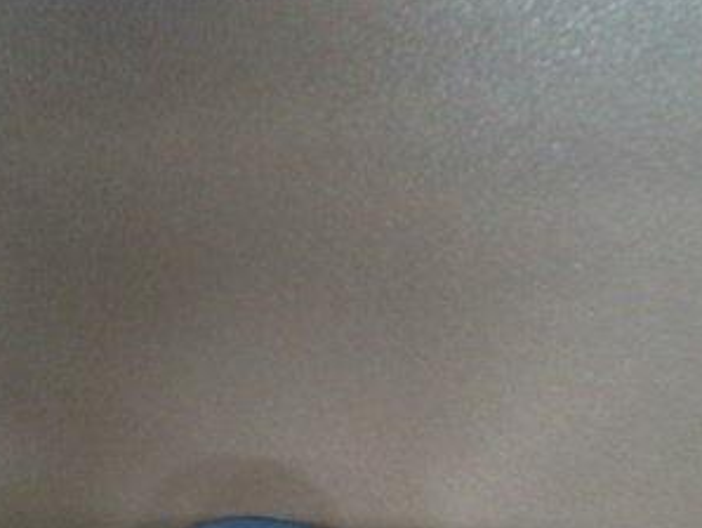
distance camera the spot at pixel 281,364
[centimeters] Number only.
12.9
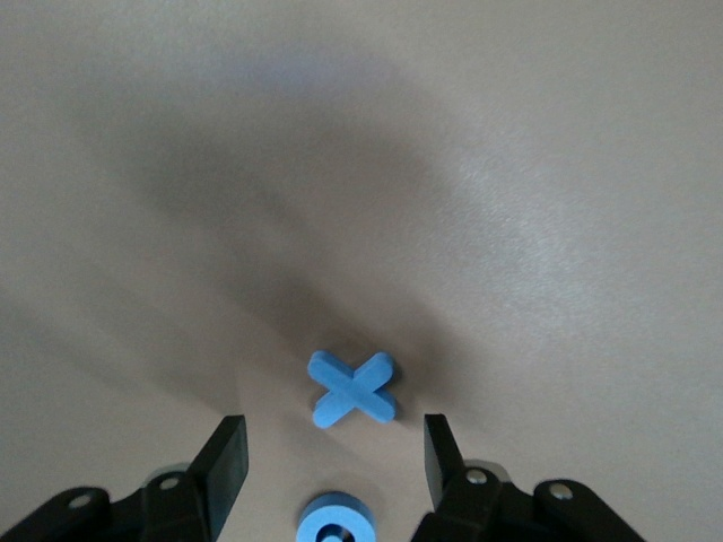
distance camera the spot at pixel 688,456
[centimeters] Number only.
16.6
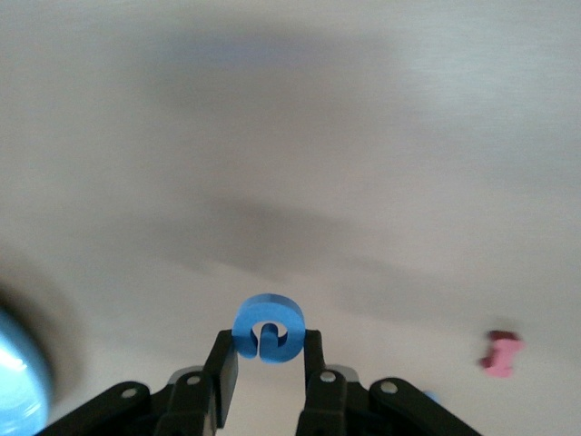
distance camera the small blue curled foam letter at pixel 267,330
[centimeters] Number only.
14.6
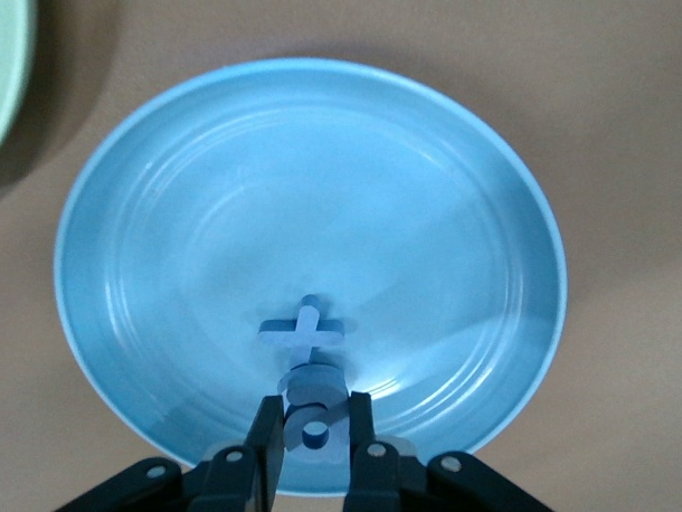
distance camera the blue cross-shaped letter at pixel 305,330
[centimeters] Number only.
18.7
